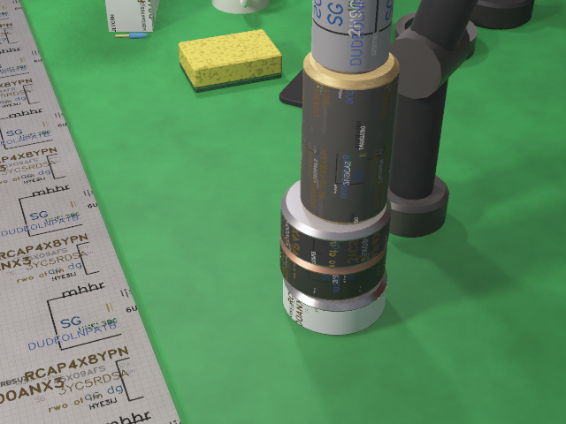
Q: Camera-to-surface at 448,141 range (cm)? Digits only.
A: 96.4
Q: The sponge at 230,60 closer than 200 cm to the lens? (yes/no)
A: Yes.
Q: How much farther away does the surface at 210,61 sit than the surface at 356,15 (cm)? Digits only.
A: 44.6
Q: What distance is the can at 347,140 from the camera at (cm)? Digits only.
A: 63.4
